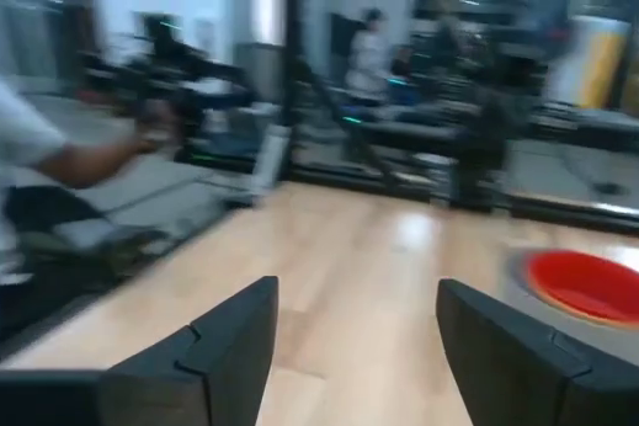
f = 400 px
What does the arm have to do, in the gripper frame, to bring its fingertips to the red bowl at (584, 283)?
260 mm right, 151 mm down, 273 mm forward.
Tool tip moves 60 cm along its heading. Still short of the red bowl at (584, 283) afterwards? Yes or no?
No.
